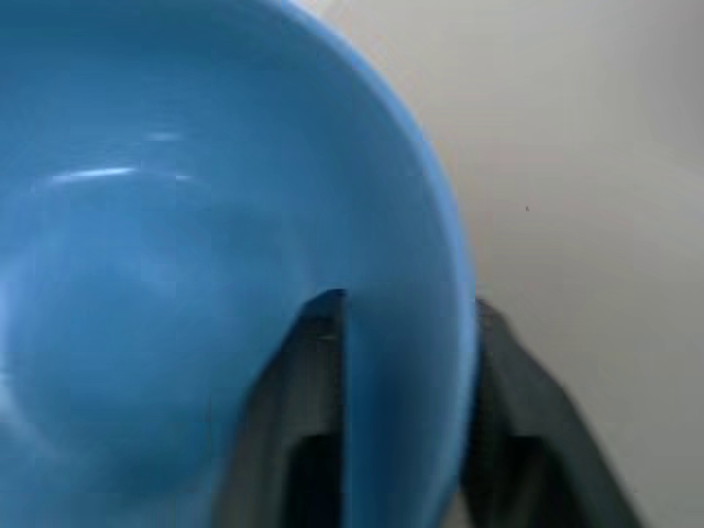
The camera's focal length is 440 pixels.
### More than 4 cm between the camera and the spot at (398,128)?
Yes.

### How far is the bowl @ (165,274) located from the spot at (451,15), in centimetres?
12.8

